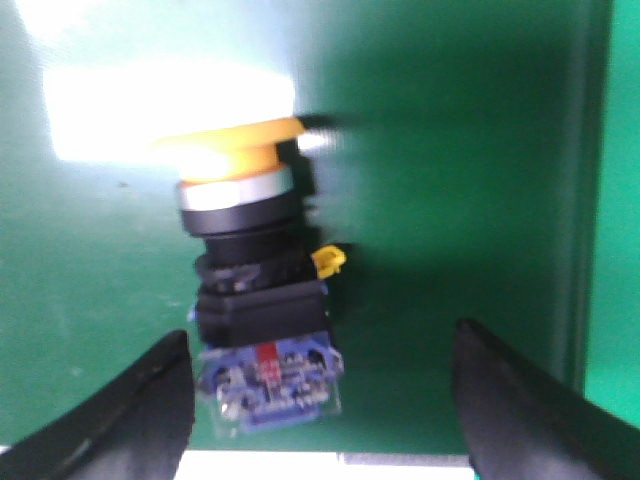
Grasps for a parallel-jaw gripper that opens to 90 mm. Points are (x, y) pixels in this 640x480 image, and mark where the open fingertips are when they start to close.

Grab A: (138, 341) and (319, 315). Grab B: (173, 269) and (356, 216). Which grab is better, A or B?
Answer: B

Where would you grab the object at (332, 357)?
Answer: [[175, 270], [365, 236]]

